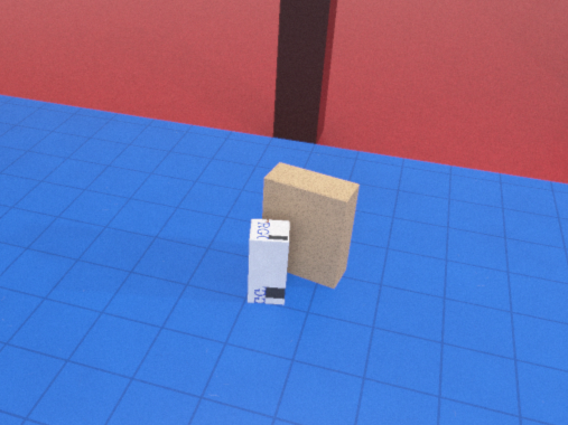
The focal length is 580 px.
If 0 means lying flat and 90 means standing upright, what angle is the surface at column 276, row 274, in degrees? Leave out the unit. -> 90
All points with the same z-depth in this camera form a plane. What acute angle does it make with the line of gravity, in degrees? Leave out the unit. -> 35
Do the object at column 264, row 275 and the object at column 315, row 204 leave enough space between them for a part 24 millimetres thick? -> no
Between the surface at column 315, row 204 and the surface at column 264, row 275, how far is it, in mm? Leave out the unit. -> 59
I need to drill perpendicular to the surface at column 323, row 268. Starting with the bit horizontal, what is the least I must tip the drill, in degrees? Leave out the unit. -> 0
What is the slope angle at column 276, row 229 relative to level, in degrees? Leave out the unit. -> 0
